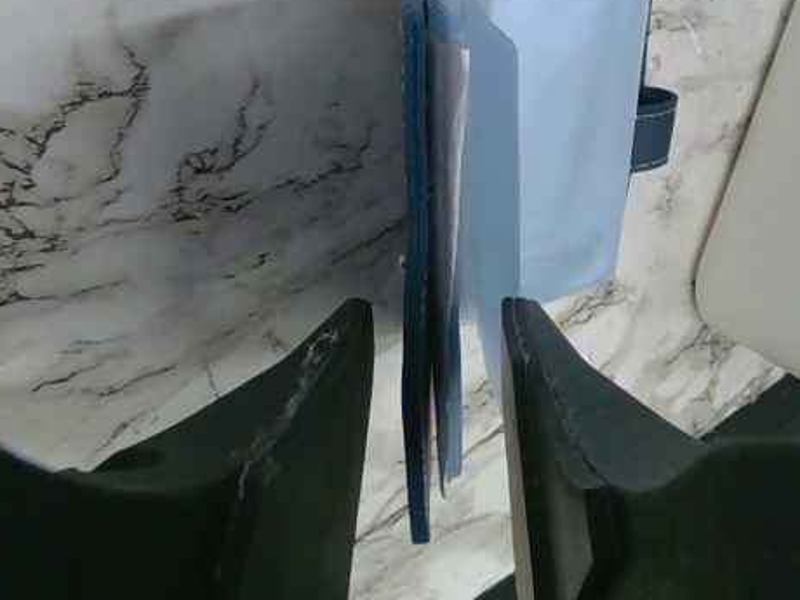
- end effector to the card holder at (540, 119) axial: 2.4 inches.
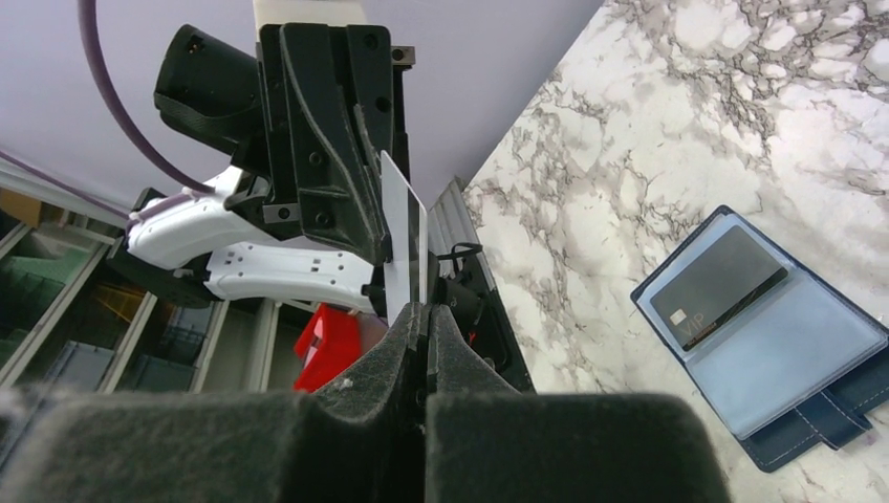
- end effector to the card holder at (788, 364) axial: 1.5 inches.
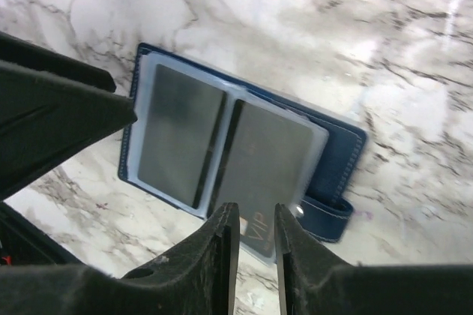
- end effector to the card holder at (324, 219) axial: 0.8 inches.
